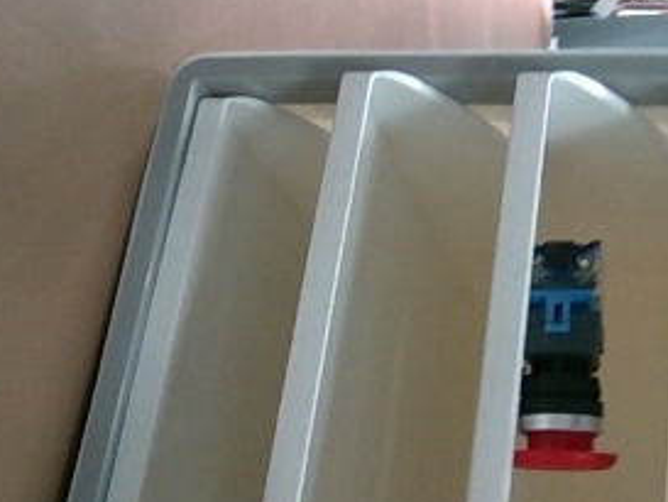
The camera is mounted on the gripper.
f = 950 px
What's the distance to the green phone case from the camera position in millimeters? Green phone case not visible
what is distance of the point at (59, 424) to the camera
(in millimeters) 335
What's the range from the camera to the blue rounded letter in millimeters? Not in view
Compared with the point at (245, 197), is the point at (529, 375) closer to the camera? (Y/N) Y
